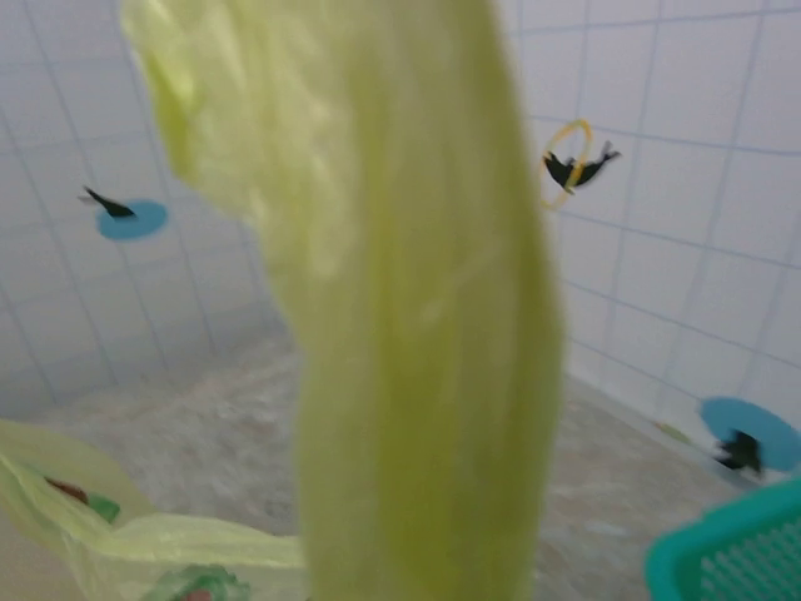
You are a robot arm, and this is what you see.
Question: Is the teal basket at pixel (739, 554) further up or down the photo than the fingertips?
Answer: down

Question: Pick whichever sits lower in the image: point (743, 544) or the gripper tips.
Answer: point (743, 544)

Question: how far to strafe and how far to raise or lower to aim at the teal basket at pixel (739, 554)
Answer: 19.1 cm right, 18.3 cm down

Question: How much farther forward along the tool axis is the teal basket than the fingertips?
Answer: roughly 12.2 cm

